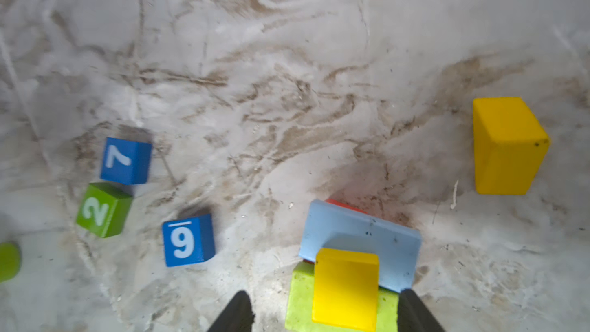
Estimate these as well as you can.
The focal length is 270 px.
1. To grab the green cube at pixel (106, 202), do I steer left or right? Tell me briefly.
My answer: left.
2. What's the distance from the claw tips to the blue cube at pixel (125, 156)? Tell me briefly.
About 8in.
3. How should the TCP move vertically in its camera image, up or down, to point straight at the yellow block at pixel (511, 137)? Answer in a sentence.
The answer is up.
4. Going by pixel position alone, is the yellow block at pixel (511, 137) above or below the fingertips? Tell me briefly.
The yellow block at pixel (511, 137) appears above the fingertips in the picture.
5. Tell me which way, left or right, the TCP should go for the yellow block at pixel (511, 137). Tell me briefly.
Confirmed: right.
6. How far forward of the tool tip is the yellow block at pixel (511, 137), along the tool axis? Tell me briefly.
About 3in.
